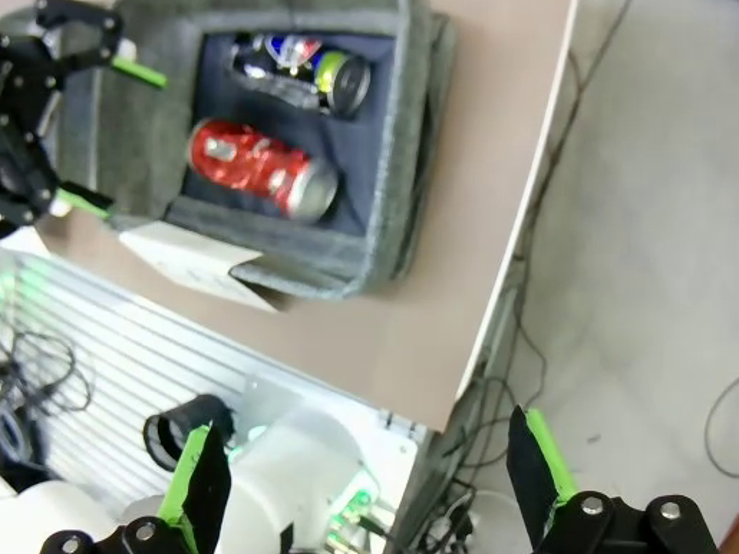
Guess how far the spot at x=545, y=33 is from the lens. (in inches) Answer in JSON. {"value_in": 13.8}
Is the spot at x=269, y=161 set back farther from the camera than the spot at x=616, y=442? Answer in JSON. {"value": false}
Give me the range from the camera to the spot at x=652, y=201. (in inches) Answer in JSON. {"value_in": 42.7}
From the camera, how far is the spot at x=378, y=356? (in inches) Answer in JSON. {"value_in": 17.1}
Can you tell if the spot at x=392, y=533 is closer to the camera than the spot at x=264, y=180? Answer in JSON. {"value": false}
